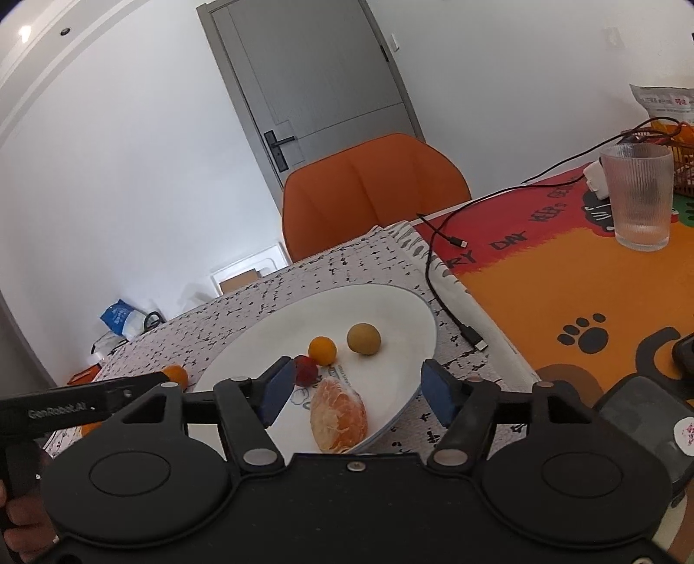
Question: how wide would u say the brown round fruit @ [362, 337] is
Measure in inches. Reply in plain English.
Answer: A grasp on the brown round fruit @ [362, 337] requires a jaw opening of about 1 in.

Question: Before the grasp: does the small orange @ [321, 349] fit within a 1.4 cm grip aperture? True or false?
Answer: false

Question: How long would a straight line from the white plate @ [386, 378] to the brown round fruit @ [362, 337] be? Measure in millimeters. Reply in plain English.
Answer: The white plate @ [386, 378] and the brown round fruit @ [362, 337] are 42 mm apart.

